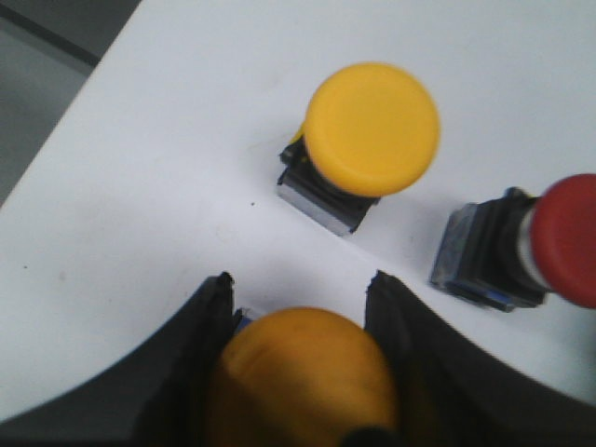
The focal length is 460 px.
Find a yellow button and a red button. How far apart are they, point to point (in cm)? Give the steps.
Yellow button: pixel (371, 123), depth ~ 12.8 cm
Red button: pixel (563, 223), depth ~ 12.8 cm
Offset in the image plane ~ 6.0 cm
Depth offset = 12.8 - 12.8 = 0.0 cm
Distance = sqrt(offset in the image plane**2 + depth offset**2) = sqrt(6.0**2 + 0.0**2) = 6.0 cm
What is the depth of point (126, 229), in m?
0.189
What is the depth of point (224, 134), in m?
0.201
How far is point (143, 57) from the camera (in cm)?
20.3
